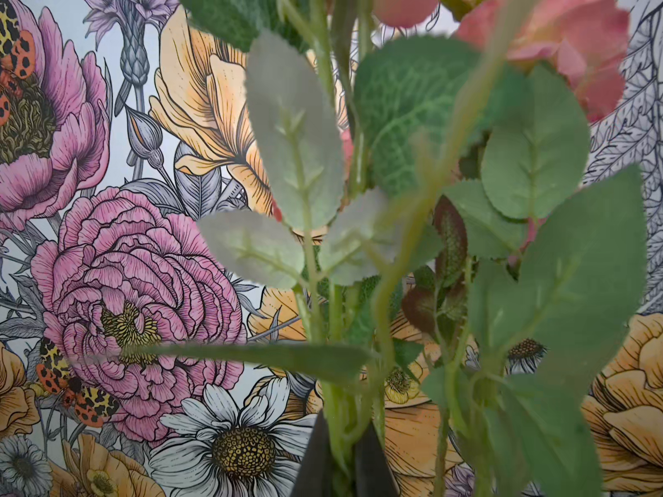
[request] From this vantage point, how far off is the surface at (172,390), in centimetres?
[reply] The depth is 41.1 centimetres.
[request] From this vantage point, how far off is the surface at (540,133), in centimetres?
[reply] The depth is 10.6 centimetres.
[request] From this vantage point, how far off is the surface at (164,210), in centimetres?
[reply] The depth is 37.3 centimetres.
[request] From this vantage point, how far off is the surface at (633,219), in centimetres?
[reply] The depth is 7.0 centimetres.
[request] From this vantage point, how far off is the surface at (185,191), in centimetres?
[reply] The depth is 36.3 centimetres.
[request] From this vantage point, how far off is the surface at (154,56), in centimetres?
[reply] The depth is 34.7 centimetres.
